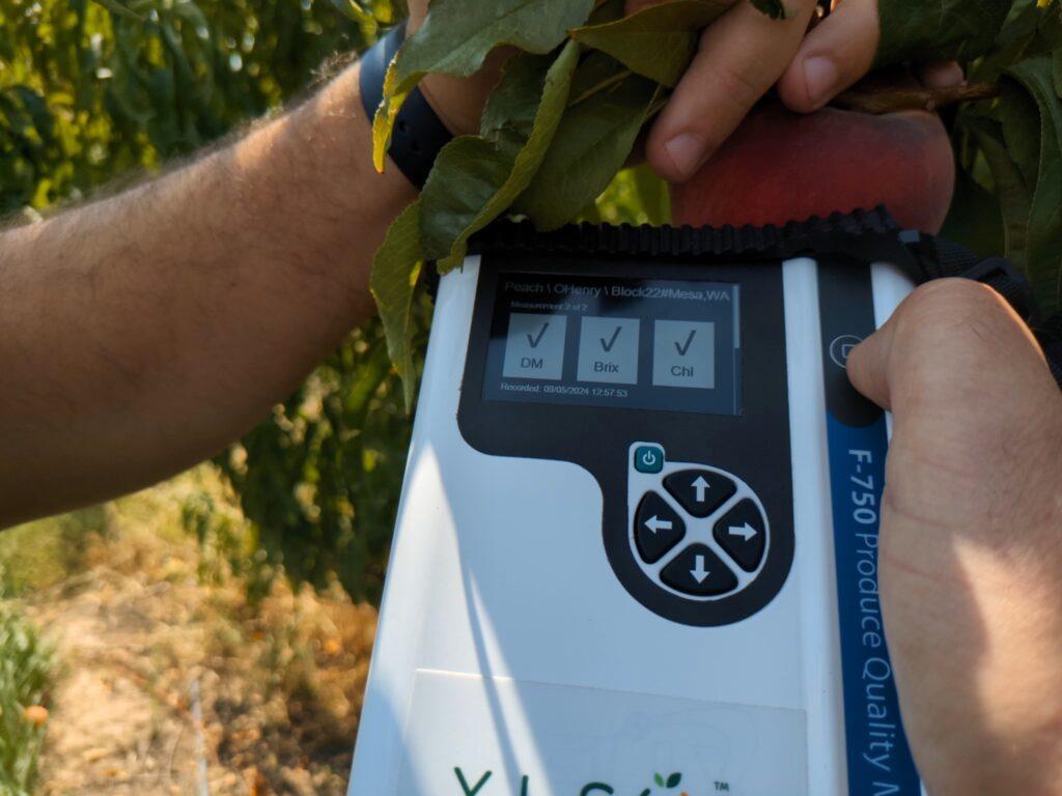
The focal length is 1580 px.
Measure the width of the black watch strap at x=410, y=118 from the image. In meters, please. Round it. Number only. 0.02
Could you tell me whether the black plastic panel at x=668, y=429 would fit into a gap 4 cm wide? No
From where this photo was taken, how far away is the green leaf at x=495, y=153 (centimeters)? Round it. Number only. 41
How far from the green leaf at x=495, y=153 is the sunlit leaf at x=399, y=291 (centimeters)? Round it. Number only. 4
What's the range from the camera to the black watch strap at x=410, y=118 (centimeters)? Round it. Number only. 50
